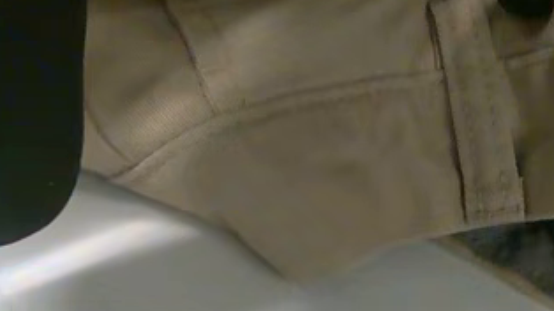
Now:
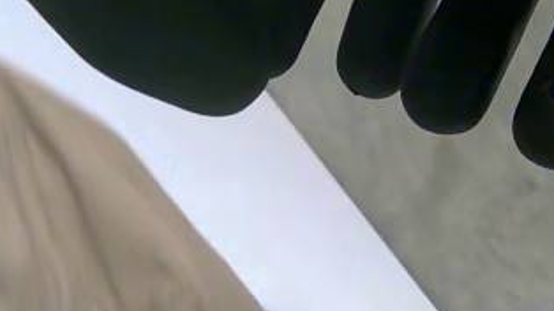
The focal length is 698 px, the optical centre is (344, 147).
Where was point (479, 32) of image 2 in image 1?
moved
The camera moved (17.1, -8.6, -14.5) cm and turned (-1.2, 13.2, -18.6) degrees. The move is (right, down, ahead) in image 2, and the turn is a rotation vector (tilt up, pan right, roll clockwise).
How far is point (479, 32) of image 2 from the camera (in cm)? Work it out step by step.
Match in image 1: it moved, so can't triangulate
Depth ~ 13.0 cm
